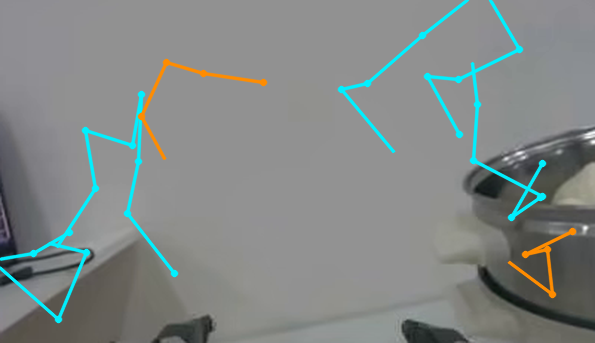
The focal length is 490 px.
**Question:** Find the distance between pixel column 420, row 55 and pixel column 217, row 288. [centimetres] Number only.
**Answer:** 44.1

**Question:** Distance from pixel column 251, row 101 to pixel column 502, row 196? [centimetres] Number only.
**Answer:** 37.8

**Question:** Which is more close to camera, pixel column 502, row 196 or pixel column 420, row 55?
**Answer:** pixel column 502, row 196

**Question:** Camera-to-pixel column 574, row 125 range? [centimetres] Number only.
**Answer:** 64.1

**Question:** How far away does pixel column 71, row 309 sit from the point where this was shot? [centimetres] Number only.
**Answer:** 76.0

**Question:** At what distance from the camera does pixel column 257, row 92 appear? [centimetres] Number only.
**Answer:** 68.6

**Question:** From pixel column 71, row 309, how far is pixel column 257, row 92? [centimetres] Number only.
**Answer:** 45.5

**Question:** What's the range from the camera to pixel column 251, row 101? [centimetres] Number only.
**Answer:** 68.8

